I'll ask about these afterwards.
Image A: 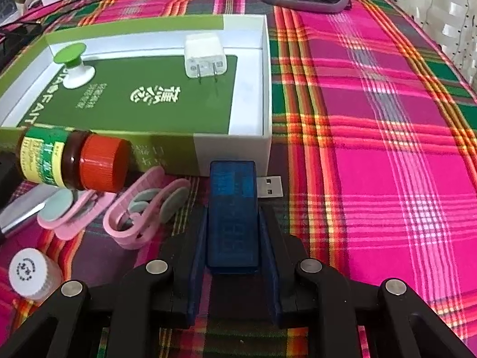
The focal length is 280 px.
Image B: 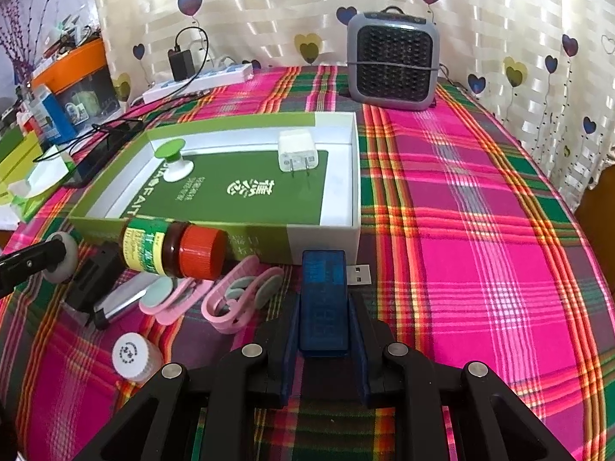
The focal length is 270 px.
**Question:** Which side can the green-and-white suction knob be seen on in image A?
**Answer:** Left.

